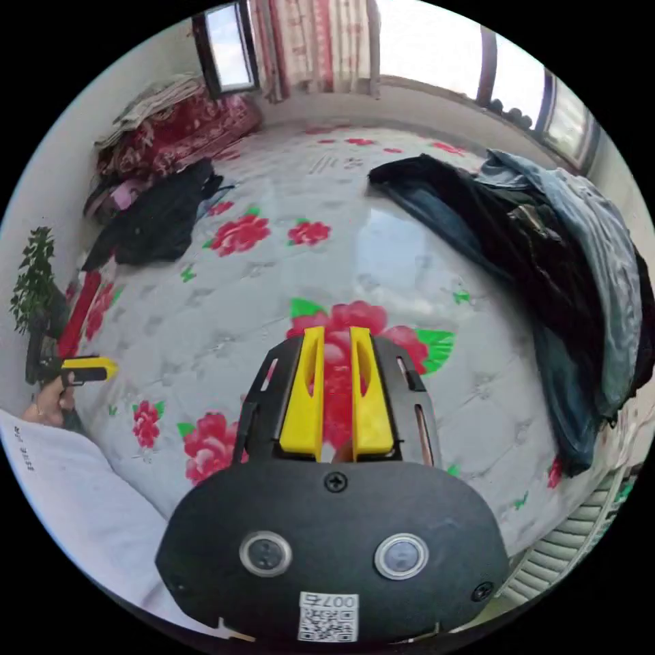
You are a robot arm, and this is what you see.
[request] Does the blue jeans at (450, 224) fall at a range of less than 500 millimetres from the camera? Return a boolean.
[reply] True
[request] Which object has the greater depth, the spot at (181, 353) or the spot at (329, 426)?
[reply] The spot at (181, 353) is more distant.
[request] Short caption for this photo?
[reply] Gripper above a flower-patterned bed with clothes
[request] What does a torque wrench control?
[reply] How tightly a fastener is turned
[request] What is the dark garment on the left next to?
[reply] It is next to a pile of red patterned bedding.
[request] distance camera the spot at (222, 413)
(Unit: millimetres)
[reply] Its depth is about 214 millimetres.
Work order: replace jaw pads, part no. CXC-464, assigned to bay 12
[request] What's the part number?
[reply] CXC-464
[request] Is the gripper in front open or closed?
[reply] Slightly open
